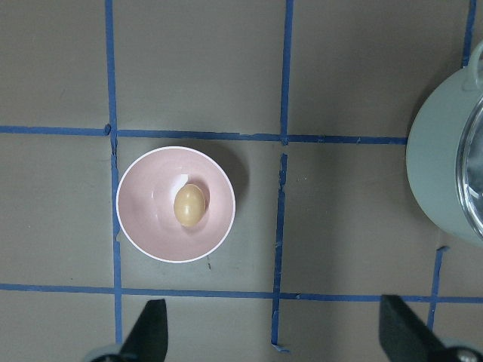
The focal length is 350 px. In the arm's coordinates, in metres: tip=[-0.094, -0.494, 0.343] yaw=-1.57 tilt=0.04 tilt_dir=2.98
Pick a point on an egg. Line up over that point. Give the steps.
Egg: pixel (190, 204)
Where the gripper would land: (253, 186)
Offset right in the image ≈ -0.086 m
Offset up in the image ≈ -0.018 m
Image right, in the arm's axes = (cos(yaw), sin(yaw)) = (cos(-1.57), sin(-1.57)) = (0.001, -1.000)
Image up, in the arm's axes = (-sin(yaw), cos(yaw)) = (1.000, 0.001)
Move = offset right × image right + offset up × image up = -0.086 × (0.001, -1.000) + (-0.018) × (1.000, 0.001) = (-0.018, 0.086) m
Goal = tip + move = (-0.094, -0.494) + (-0.018, 0.086) = (-0.112, -0.408) m
Distance to move = √((-0.018)² + 0.086²) = 0.088 m
Lined up to begin with (within 0.02 m)? 0.088 ≥ 0.02, so no
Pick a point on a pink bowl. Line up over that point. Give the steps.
Pink bowl: pixel (149, 185)
Where the gripper would land: (253, 186)
Offset right in the image ≈ -0.147 m
Offset up in the image ≈ 0.005 m
Image right, in the arm's axes = (cos(yaw), sin(yaw)) = (cos(-1.57), sin(-1.57)) = (0.001, -1.000)
Image up, in the arm's axes = (-sin(yaw), cos(yaw)) = (1.000, 0.001)
Move = offset right × image right + offset up × image up = -0.147 × (0.001, -1.000) + 0.005 × (1.000, 0.001) = (0.005, 0.147) m
Goal = tip + move = (-0.094, -0.494) + (0.005, 0.147) = (-0.089, -0.347) m
Distance to move = √(0.005² + 0.147²) = 0.147 m
Lined up to begin with (within 0.02 m)? 0.147 ≥ 0.02, so no
